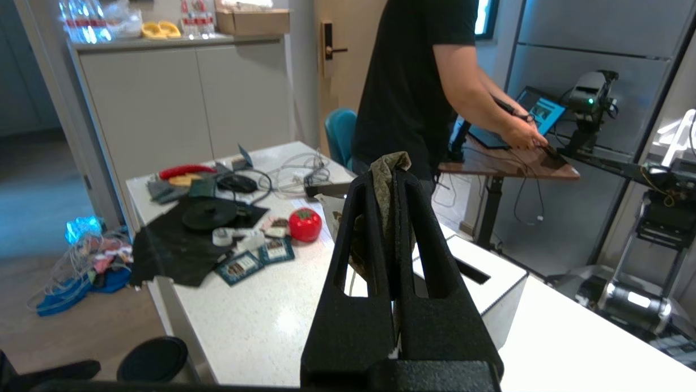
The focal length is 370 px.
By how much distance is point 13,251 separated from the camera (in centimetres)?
240.6

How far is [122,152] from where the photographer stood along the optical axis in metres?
2.018

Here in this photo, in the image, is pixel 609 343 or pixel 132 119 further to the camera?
pixel 132 119

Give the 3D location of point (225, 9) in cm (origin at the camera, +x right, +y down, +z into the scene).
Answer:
(-71.9, -108.9, 212.1)

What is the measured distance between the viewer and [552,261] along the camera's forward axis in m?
1.887

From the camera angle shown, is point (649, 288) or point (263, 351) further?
point (649, 288)

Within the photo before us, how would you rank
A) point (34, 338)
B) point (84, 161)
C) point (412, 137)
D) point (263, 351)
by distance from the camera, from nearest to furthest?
point (263, 351) < point (412, 137) < point (34, 338) < point (84, 161)

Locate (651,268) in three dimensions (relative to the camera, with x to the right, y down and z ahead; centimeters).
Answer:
(116.4, 27.9, 135.6)

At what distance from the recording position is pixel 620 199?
5.058 feet

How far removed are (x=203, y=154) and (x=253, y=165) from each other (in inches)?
45.39

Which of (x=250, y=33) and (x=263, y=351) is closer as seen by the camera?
(x=263, y=351)

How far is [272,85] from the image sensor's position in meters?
2.410

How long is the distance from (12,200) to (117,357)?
234.8cm

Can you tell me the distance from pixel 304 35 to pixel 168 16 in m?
0.858

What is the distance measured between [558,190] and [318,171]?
1.239m

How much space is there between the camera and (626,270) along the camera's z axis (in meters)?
1.420

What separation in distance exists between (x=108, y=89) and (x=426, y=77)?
5.561 feet

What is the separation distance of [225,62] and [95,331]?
1603 millimetres

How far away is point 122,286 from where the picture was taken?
80.37 inches

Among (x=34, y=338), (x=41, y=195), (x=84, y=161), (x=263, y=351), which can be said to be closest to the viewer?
(x=263, y=351)

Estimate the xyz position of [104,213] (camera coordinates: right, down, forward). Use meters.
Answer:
(-1.559, 0.110, 2.317)

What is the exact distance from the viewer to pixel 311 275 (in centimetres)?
76.6

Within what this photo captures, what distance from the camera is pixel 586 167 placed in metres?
1.613
